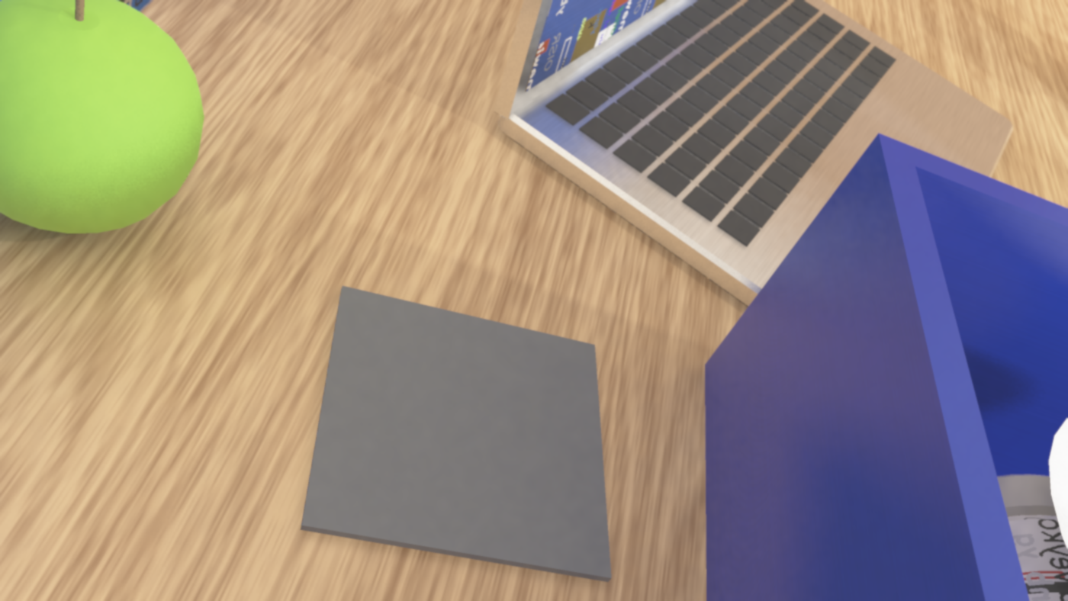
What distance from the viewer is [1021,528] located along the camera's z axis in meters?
0.296

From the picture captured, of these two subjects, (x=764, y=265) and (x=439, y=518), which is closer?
(x=439, y=518)

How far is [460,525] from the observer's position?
0.307 metres

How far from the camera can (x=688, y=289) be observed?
42.6 cm

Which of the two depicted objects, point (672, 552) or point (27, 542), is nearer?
point (27, 542)

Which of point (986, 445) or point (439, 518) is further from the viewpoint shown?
point (439, 518)

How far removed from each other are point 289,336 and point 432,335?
5.0 cm

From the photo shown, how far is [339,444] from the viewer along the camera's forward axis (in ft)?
1.022

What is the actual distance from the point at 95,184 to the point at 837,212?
229mm

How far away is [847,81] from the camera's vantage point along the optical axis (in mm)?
582

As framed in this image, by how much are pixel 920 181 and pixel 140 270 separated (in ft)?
0.830

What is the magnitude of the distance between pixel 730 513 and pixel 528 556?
0.228 ft

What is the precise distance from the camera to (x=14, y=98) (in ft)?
0.924

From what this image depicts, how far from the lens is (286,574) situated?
0.280 metres

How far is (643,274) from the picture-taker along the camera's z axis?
16.63 inches

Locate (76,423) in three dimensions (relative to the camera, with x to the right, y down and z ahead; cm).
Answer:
(-13.1, 3.5, 28.9)

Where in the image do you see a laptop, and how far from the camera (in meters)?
(724, 117), 0.506 meters

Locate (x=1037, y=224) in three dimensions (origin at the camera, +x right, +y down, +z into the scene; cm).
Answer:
(16.0, -2.4, 32.0)
